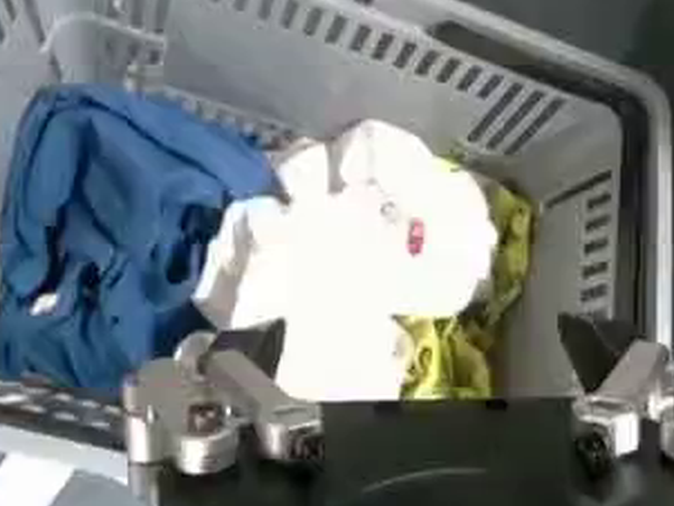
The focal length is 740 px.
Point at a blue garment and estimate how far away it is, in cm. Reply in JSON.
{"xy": [130, 173], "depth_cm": 47.4}
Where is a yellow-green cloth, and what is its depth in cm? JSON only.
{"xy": [448, 372], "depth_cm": 52.3}
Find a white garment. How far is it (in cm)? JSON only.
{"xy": [339, 258], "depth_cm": 50.6}
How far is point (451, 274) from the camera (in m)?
0.514
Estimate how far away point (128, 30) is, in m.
0.526
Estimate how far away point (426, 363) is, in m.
0.513
